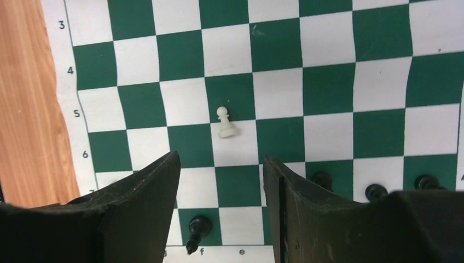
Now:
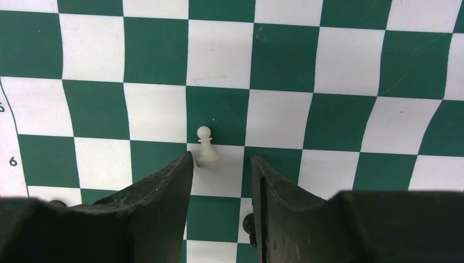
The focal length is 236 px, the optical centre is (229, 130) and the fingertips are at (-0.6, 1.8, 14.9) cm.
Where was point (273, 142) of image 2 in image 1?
[278, 113]
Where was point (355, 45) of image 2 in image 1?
[330, 26]
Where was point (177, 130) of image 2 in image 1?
[201, 113]
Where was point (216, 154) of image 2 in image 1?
[234, 127]
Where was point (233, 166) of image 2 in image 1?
[249, 136]
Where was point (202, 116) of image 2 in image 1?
[219, 99]
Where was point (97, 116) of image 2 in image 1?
[142, 111]
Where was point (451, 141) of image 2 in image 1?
[432, 91]
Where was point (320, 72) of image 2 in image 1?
[305, 51]
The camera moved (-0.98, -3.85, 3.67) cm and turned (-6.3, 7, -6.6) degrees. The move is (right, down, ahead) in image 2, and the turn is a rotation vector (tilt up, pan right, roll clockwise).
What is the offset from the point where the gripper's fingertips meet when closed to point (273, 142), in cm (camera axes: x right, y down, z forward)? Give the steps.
Same point in image 1: (278, 113)
Lens distortion: small
Without the rotation = (278, 113) rotated by (6.3, -7, 6.6) degrees = (252, 91)
Shift in y = 91 - 142 = -51 px
Pixels from centre = 91 - 130 = -39 px
Depth = (focal length · move down - pixels from centre · move ahead) / shift = (236 · (-3.85) - (-39) · 3.67) / (-51) = (-908.6 - (-143.13)) / (-51) = -765.47 / (-51) = 15.0 cm
Right of the camera = (x - centre x) · depth / focal length = (273 - 229) · 15.0 / 236 = 2.8 cm
Down from the camera = (y - centre y) · depth / focal length = (142 - 130) · 15.0 / 236 = 0.8 cm
From the fingertips = (right, down, depth) - fingertips = (2.8, 0.8, 15.0) - (-0.6, 1.8, 14.9) = (3.4, -1.0, 0.1) cm
If I closed now, would that point be between the fingertips? maybe
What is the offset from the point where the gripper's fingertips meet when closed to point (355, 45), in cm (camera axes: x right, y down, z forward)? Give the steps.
Same point in image 1: (330, 26)
Lens distortion: small
Without the rotation = (330, 26) rotated by (6.3, -7, 6.6) degrees = (314, 10)
Shift in x = 314 - 355 = -41 px
Pixels from centre = 314 - 229 = 85 px
Depth = (focal length · move right - pixels from centre · move ahead) / shift = (236 · (-0.98) - 85 · 3.67) / (-41) = (-231.28 - 311.95) / (-41) = -543.23 / (-41) = 13.2 cm
Right of the camera ≈ 7.2 cm
Down from the camera ≈ -4.8 cm
From the fingertips = (right, down, depth) - fingertips = (7.2, -4.8, 13.2) - (-0.6, 1.8, 14.9) = (7.8, -6.6, -1.7) cm
If I closed now, would that point be between the fingertips? no
